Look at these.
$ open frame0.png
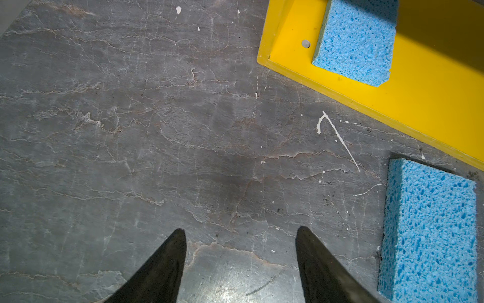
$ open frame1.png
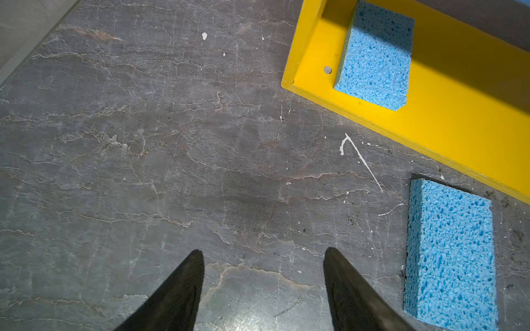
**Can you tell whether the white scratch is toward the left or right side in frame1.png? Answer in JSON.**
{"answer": "right"}

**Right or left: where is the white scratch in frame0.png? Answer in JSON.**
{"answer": "right"}

